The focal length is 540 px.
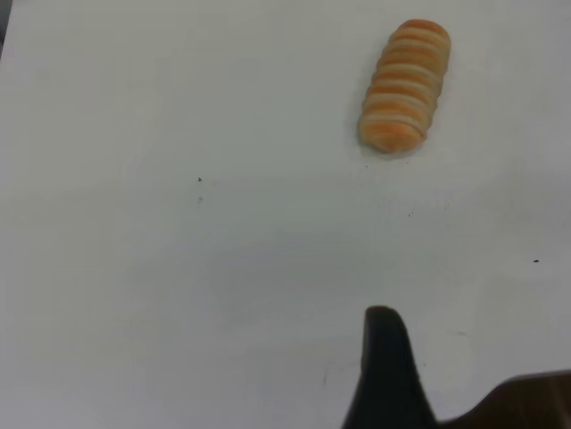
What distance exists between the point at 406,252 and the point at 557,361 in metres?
0.135

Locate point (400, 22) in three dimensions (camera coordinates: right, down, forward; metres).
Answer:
(0.116, -0.211, 0.587)

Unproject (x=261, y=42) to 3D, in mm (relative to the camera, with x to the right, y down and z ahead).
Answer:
(-31, -189, 582)

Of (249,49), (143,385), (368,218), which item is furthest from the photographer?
(249,49)

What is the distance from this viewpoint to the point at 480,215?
469mm

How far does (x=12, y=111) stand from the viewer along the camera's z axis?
0.550 m

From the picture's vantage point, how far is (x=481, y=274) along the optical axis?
17.40 inches

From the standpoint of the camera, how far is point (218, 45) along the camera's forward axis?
1.912 ft

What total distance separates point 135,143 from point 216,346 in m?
0.219

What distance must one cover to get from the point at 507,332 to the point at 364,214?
0.146 meters

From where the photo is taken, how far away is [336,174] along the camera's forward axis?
1.635 ft

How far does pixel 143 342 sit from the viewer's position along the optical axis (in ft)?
1.414

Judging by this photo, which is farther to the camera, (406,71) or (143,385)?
(406,71)

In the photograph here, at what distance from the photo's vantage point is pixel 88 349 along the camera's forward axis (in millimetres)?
430

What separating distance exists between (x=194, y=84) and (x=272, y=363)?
0.976 feet

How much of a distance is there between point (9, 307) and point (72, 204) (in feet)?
0.336

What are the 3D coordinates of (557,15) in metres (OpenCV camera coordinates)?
(0.278, -0.215, 0.578)

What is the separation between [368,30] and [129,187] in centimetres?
29.7

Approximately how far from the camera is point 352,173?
498 millimetres

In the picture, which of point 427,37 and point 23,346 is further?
point 427,37

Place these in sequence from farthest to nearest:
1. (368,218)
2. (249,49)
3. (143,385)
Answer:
(249,49) → (368,218) → (143,385)

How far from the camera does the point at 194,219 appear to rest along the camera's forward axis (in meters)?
0.483

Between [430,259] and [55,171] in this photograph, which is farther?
[55,171]
